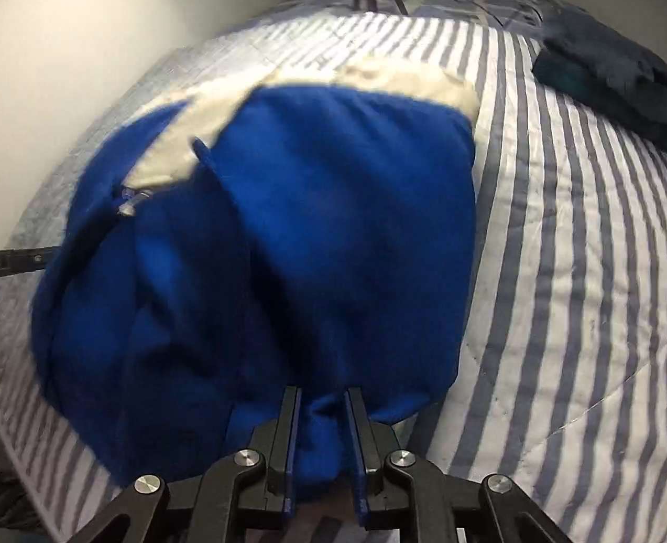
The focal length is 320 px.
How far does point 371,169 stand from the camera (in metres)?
0.129

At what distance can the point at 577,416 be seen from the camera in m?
0.102

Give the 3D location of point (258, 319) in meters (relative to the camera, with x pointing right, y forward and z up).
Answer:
(-0.028, 0.118, -0.018)

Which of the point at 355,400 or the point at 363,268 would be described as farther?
the point at 363,268

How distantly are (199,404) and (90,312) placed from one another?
8.9 centimetres

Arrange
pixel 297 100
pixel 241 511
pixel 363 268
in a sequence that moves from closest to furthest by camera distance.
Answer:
pixel 241 511, pixel 363 268, pixel 297 100

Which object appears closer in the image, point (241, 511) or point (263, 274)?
point (241, 511)

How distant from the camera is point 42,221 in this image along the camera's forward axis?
28.0 cm

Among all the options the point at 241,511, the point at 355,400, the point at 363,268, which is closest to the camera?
the point at 241,511

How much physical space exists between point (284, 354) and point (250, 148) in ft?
0.327

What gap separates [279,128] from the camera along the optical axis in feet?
0.500

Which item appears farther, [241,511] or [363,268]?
[363,268]

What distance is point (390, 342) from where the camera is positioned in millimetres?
114

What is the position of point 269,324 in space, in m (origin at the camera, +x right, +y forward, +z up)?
(-0.024, 0.119, -0.020)

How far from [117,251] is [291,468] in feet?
0.486

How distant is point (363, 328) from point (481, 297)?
6.6 centimetres

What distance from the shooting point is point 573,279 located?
13.4 centimetres

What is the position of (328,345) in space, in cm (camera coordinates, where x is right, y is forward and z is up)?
(-0.2, 11.2, -2.6)

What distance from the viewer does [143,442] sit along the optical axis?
0.106 metres

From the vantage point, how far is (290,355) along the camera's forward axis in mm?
117

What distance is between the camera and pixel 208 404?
0.109m

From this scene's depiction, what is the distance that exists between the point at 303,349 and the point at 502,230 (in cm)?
12.3

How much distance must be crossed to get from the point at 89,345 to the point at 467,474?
188 mm
